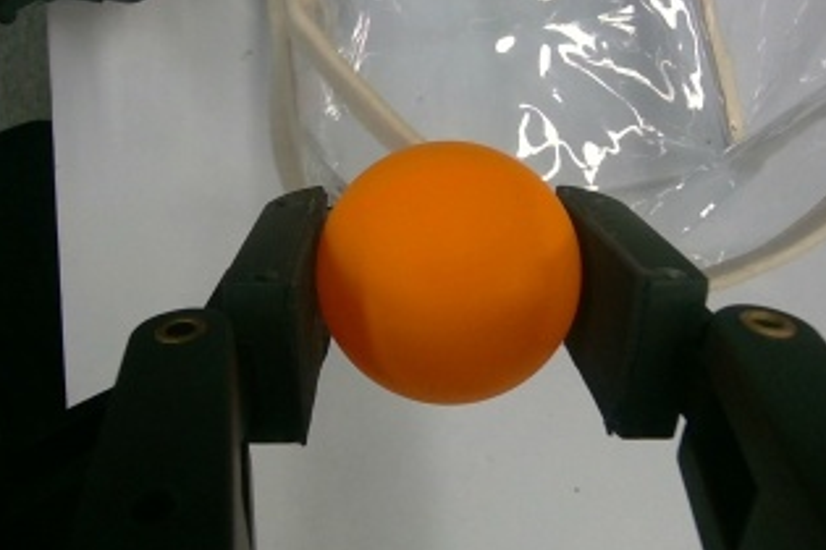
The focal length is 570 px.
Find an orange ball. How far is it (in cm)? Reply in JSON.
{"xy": [449, 273], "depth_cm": 8.5}
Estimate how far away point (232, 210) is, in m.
0.342
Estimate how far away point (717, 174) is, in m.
0.313
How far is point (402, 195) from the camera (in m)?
0.092
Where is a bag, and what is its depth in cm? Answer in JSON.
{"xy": [688, 66], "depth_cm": 31.7}
